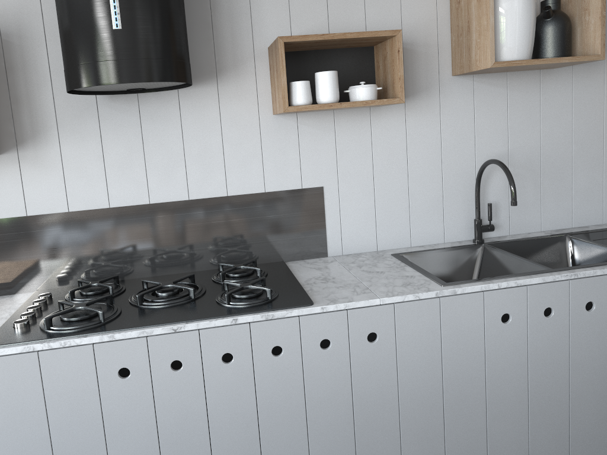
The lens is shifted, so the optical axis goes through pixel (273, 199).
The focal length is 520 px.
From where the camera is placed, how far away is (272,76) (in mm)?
1994

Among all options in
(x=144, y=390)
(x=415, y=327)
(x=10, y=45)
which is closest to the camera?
(x=144, y=390)

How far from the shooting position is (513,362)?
174 centimetres

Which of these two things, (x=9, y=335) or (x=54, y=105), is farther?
(x=54, y=105)

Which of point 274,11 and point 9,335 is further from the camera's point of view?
point 274,11

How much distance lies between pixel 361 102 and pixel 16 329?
136 cm

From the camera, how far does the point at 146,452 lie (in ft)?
5.20

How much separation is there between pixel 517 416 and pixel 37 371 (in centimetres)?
155

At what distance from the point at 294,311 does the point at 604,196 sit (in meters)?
1.65

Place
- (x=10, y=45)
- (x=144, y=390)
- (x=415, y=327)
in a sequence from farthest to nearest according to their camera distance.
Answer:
(x=10, y=45), (x=415, y=327), (x=144, y=390)

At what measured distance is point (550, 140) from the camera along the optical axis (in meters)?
2.28

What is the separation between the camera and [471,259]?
2163 millimetres

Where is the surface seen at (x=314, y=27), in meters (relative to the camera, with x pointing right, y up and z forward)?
(0.16, 0.68, 2.07)

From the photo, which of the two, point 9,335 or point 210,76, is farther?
point 210,76

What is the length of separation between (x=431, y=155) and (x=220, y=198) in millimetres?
903

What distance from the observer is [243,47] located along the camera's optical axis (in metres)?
2.03

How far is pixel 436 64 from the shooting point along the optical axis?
2161 millimetres

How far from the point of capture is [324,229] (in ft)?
7.14

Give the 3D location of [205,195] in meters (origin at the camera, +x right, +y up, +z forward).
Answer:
(-0.27, 0.01, 2.08)

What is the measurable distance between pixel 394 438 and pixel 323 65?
4.53ft

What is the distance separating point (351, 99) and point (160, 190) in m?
0.81

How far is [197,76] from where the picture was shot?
2.02 meters

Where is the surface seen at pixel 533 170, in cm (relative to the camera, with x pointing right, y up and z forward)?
(113, 12, 229)
